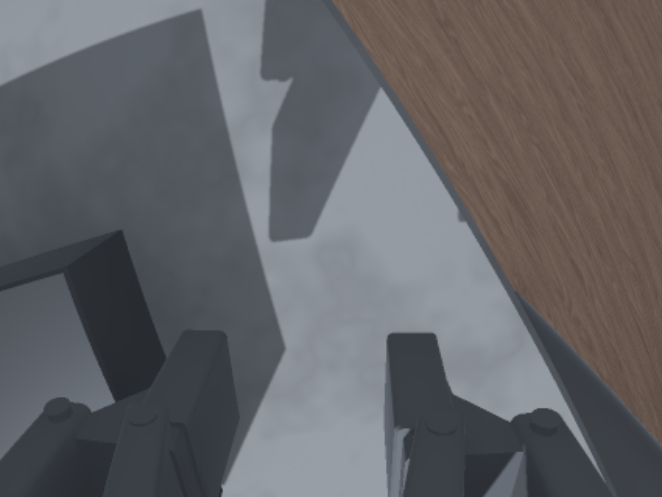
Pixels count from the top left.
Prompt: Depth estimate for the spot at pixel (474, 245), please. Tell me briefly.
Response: About 114 mm.

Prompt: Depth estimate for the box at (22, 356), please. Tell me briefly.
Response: About 88 mm.

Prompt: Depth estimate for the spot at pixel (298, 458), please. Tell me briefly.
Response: About 129 mm.

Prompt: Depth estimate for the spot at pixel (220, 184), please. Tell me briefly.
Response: About 109 mm.

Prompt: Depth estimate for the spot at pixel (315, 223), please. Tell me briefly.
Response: About 112 mm.

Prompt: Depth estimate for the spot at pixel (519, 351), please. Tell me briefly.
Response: About 121 mm.

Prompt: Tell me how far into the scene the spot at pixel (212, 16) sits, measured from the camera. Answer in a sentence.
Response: I'd say 100 mm.

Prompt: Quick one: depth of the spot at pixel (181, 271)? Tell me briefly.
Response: Maybe 115 mm.

